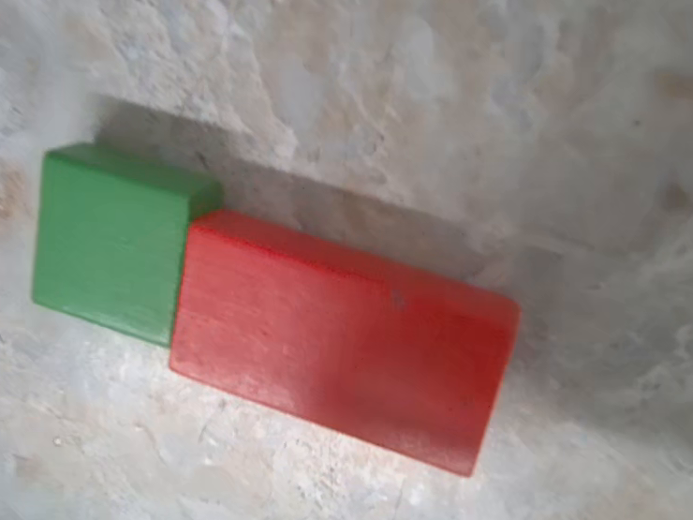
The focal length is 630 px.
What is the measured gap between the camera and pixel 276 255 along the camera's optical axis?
0.374 feet

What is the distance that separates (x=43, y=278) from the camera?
12.7 centimetres

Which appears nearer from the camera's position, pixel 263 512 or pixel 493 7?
pixel 493 7

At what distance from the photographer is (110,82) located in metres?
0.132

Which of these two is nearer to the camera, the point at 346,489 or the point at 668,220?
the point at 668,220

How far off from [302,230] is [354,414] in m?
0.035

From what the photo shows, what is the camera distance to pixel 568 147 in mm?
112

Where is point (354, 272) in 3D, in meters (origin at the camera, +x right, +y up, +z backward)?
(0.001, -0.002, -0.112)

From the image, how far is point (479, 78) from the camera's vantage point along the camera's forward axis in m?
0.113

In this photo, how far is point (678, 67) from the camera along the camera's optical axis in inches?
4.13

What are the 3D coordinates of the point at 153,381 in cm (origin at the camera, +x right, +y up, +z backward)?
(-4.4, -2.6, -14.6)

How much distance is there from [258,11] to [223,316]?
2.15 inches

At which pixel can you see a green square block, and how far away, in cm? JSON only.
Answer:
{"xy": [112, 242], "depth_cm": 12.0}

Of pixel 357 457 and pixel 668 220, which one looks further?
pixel 357 457

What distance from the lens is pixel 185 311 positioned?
0.122m

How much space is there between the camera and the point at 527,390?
125mm

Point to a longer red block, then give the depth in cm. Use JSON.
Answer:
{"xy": [341, 337], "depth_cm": 11.5}

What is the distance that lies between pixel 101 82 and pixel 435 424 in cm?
9.3

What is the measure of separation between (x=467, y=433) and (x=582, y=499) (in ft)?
0.111
